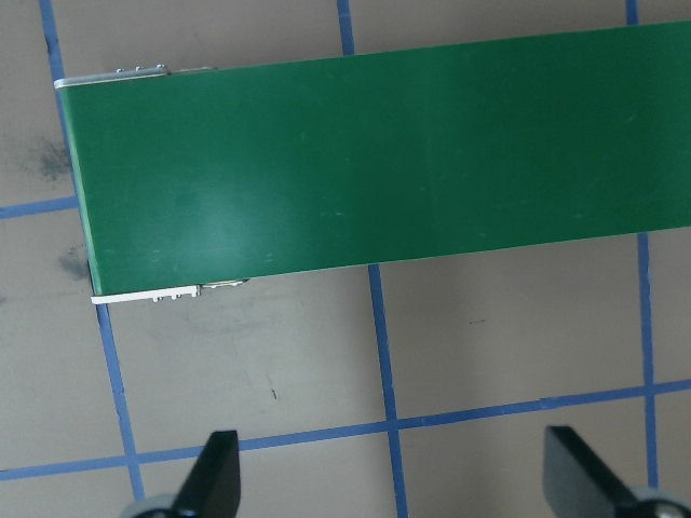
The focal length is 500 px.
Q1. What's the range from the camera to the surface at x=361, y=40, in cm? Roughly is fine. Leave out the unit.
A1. 42

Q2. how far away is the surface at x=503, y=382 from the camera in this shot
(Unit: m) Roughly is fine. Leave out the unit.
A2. 0.46

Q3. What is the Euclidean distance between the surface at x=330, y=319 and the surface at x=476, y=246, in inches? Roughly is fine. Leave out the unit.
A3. 6

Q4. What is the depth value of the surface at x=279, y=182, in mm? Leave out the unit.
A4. 366

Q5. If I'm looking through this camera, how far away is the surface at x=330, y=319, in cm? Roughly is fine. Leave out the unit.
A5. 45

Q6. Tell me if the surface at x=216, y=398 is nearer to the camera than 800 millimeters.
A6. yes

